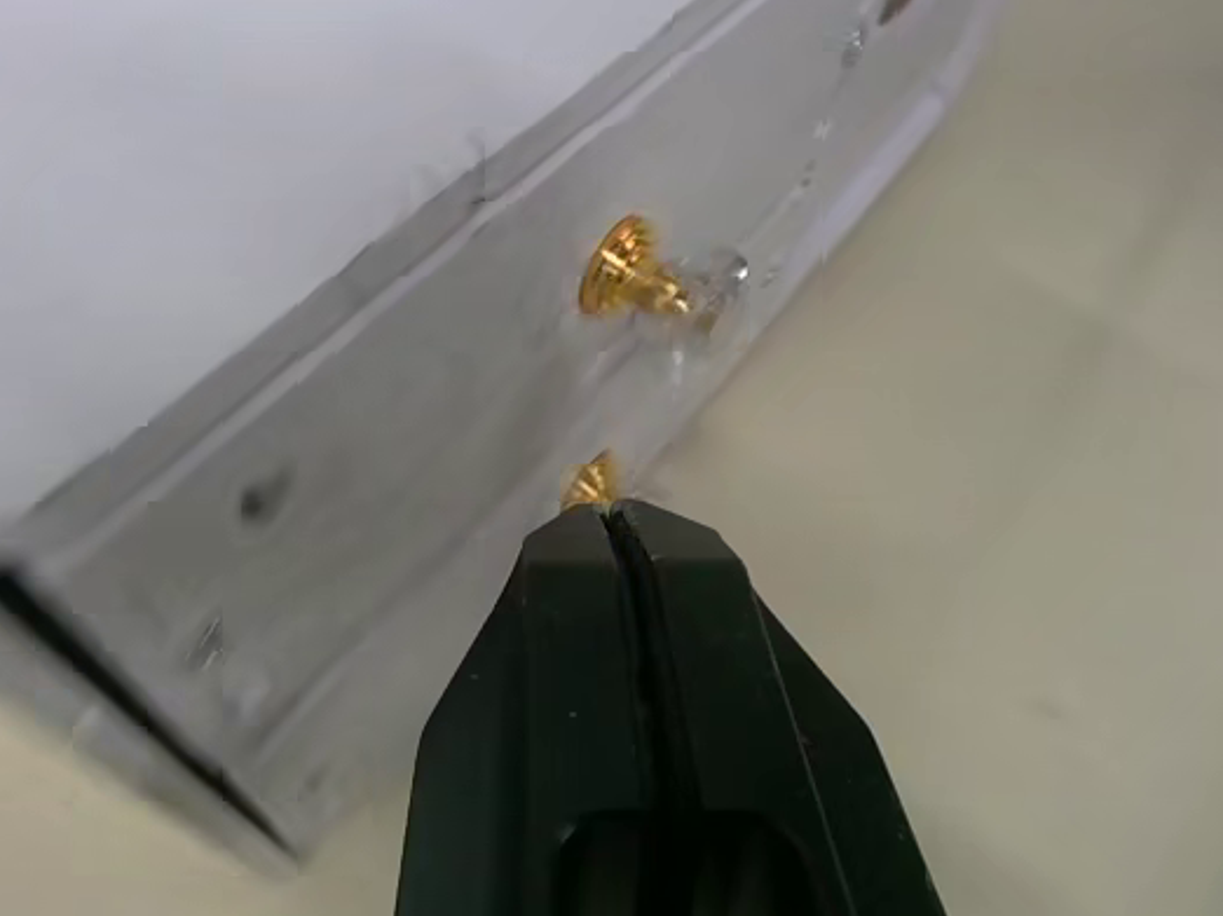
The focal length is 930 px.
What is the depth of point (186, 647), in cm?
8.5
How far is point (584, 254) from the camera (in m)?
0.104
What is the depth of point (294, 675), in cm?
10.3
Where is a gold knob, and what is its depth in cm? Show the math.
Pixel: (629, 277)
Edge pixels: (634, 307), (637, 215)
Size in the image = √((637 - 634)² + (307 - 215)²) = 92 px
Actual size ≈ 1.1 cm
Distance from the camera = focal length × actual size / size in the image = 930 × 1.1 / 92 = 11.1 cm
